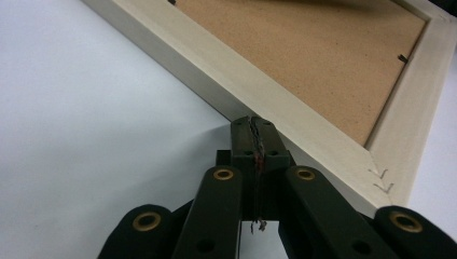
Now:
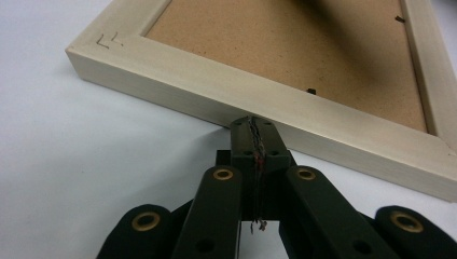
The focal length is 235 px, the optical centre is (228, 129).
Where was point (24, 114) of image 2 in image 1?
out of view
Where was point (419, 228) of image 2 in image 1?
on the gripper
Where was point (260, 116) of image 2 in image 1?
moved
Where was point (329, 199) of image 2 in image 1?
on the gripper
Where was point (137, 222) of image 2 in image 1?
on the gripper
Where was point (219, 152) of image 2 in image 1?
on the gripper
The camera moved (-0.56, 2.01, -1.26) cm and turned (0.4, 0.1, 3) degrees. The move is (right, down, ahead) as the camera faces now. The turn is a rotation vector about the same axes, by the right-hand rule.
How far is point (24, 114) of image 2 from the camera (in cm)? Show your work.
Match in image 1: out of view, so can't triangulate
Estimated depth ≈ 10.5 cm
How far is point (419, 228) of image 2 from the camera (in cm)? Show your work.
Match in image 1: it moves with the camera, so can't triangulate
Estimated depth ≈ 5.4 cm
